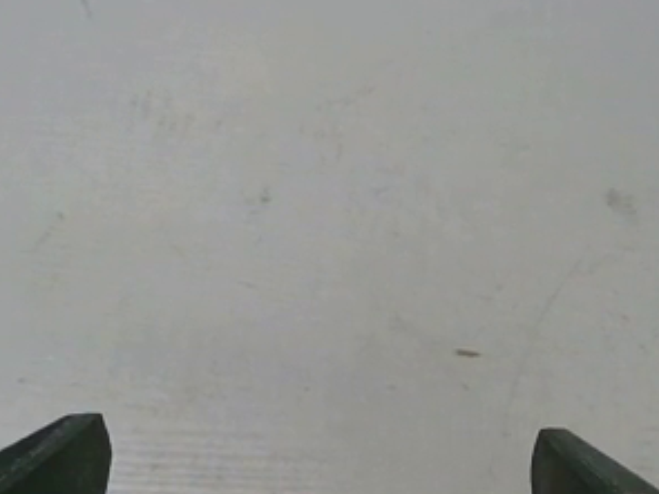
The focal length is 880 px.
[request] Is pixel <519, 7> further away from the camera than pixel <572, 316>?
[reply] yep
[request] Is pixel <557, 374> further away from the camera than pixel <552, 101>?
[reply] nope
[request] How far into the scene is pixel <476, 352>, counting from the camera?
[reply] That's 42.6 centimetres.
